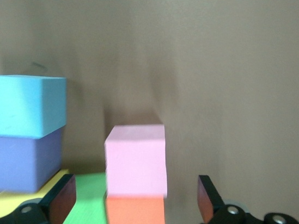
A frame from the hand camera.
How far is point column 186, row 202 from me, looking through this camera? Approx. 280 mm
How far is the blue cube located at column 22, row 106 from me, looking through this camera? Approx. 197 mm
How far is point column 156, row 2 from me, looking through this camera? Approx. 238 mm
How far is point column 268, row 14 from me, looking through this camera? Approx. 237 mm
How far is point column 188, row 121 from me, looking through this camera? Approx. 261 mm
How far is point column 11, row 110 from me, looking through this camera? Approx. 198 mm
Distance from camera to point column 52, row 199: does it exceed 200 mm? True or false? False
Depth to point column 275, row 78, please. Approx. 249 mm
